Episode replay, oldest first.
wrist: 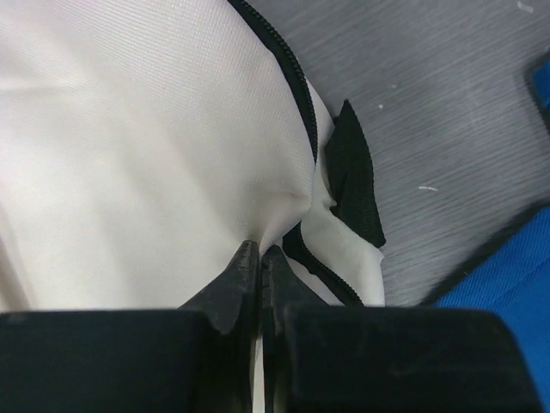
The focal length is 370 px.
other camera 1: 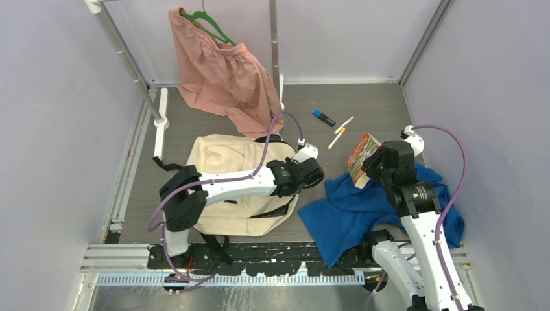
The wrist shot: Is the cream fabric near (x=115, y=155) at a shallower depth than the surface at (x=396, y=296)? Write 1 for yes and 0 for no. 1
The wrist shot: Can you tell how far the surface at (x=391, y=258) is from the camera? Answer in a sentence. Its depth is about 21.1 cm.
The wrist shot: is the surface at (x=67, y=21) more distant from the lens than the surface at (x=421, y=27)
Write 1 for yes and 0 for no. 0
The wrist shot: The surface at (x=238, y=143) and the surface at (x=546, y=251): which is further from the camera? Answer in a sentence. The surface at (x=546, y=251) is the farther one.
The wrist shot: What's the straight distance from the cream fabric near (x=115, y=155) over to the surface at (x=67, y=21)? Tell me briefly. About 6.0 cm.
